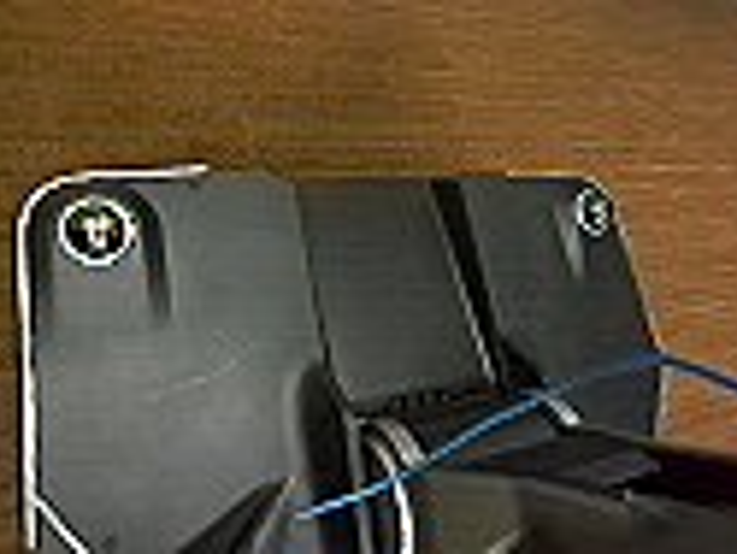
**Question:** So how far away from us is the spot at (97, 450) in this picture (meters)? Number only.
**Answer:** 0.393

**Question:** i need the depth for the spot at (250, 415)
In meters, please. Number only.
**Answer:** 0.433

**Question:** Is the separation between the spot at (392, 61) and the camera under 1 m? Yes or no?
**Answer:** Yes

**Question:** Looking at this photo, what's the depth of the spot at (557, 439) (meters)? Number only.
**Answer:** 0.403

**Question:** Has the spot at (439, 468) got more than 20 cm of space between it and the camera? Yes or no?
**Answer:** Yes

